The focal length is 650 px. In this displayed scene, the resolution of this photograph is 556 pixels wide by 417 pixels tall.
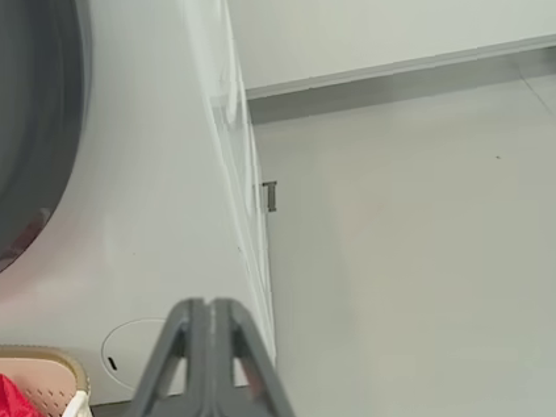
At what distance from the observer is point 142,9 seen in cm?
39.3

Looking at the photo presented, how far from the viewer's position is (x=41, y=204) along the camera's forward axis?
41.4 centimetres

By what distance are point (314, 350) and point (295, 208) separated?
266mm

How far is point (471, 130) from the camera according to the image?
0.981 m

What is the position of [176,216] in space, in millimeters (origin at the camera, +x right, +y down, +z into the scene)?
(-77, 6, 479)

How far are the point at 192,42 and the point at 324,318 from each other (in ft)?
1.236

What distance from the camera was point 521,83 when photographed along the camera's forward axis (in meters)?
1.078

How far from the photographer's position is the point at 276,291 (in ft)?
2.454

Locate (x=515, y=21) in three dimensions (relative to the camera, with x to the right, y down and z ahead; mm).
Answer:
(335, -267, 1019)

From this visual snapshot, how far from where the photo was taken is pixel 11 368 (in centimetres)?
52.2

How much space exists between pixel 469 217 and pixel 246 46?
1.392ft

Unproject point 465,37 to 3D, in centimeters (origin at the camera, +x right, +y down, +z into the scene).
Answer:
(26.9, -25.0, 102.9)

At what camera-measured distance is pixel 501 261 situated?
2.432 feet

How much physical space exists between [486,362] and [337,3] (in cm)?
57.5

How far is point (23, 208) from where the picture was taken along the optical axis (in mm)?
416

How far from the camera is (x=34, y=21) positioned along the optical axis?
1.153ft

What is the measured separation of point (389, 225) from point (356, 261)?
3.04 inches
